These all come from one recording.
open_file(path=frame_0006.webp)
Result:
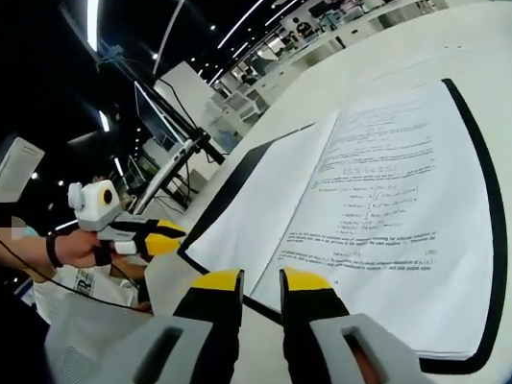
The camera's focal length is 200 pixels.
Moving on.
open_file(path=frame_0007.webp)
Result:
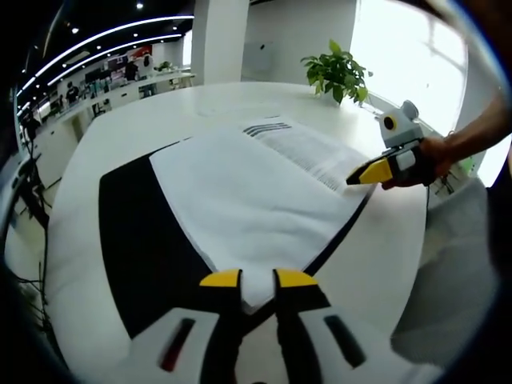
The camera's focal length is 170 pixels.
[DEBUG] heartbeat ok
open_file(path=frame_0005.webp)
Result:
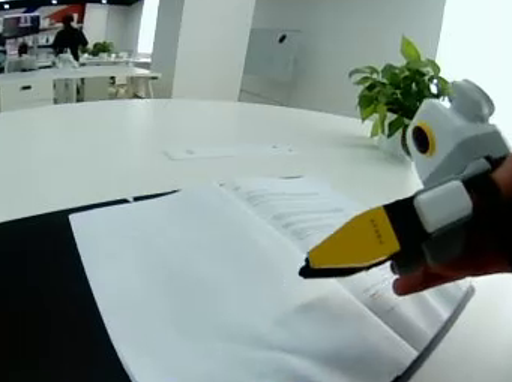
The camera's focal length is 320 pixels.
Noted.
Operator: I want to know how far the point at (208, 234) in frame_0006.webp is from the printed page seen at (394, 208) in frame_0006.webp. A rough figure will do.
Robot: roughly 28 centimeters
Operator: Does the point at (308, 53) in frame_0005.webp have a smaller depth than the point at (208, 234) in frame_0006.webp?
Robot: no
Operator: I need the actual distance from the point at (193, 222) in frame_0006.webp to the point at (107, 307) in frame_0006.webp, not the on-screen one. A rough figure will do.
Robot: roughly 28 centimeters
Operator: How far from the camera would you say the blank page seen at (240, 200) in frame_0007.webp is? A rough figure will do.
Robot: roughly 20 centimeters
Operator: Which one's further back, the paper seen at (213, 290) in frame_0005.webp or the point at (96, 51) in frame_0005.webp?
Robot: the point at (96, 51) in frame_0005.webp
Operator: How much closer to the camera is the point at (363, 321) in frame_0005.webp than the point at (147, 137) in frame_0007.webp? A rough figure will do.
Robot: 9 centimeters
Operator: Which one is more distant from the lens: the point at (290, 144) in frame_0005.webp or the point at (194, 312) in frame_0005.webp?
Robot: the point at (290, 144) in frame_0005.webp
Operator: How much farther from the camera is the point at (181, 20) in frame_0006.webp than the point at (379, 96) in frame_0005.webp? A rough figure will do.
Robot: 180 centimeters
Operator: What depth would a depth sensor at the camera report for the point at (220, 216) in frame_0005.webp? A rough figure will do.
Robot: roughly 33 centimeters
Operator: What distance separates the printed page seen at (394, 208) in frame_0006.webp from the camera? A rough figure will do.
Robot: roughly 13 centimeters
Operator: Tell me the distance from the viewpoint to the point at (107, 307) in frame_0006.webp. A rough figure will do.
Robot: roughly 24 centimeters
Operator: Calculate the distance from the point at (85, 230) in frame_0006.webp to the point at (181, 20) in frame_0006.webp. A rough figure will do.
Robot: roughly 434 centimeters
